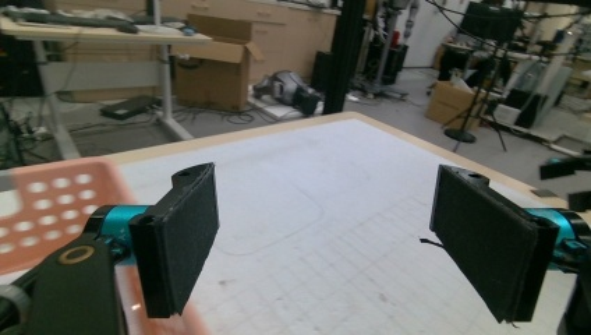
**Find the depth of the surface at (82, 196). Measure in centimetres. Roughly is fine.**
26 cm

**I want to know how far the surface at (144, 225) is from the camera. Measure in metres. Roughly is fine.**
0.06 m

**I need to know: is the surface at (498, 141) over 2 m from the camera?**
Yep

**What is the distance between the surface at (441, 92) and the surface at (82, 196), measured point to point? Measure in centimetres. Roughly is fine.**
313 cm

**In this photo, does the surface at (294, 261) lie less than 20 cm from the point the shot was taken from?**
Nope

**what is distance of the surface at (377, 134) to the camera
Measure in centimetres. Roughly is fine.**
65 cm

